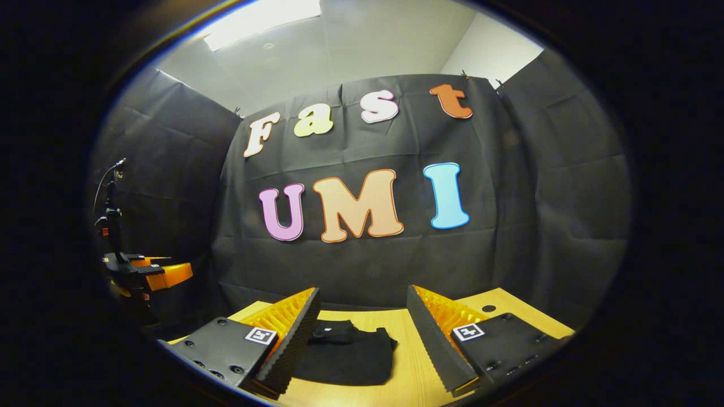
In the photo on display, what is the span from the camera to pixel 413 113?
72.0 cm

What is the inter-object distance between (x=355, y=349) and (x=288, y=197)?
0.753 metres

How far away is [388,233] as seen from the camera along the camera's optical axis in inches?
28.11

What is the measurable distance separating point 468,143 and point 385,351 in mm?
925

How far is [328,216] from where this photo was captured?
0.775 m

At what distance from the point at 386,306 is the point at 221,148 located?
1394 mm

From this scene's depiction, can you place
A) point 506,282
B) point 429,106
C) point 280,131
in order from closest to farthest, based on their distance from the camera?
1. point 506,282
2. point 429,106
3. point 280,131

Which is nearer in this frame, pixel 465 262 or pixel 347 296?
pixel 465 262

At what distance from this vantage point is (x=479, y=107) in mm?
624

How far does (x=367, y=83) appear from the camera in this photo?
2.636 ft

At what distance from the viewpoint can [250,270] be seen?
853 mm

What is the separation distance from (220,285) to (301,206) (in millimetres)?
860

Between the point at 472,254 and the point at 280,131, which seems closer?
the point at 472,254

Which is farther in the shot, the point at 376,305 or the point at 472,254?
the point at 376,305

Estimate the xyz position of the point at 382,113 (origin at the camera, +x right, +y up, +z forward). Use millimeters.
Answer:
(116, 604, 771)

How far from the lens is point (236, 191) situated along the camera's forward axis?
2.993ft

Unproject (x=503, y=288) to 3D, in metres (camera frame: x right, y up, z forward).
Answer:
(0.621, -0.325, 0.569)

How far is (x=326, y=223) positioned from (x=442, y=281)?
1.797 ft

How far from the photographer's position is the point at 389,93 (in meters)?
0.766

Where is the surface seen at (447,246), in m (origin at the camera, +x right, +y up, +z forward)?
(0.342, -0.107, 0.657)

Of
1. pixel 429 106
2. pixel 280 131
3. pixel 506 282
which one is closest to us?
pixel 506 282

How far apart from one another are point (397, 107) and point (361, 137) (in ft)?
0.904

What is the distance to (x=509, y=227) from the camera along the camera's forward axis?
587mm
